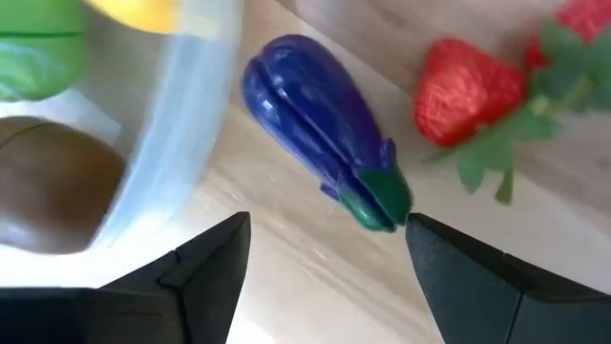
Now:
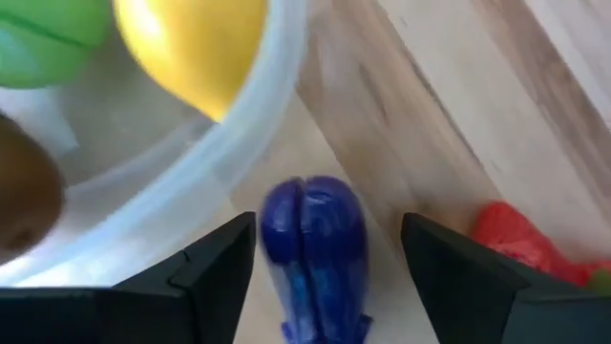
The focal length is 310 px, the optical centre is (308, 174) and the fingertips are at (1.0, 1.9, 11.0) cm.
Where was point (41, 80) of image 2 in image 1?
[65, 80]
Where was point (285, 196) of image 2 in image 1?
[252, 74]
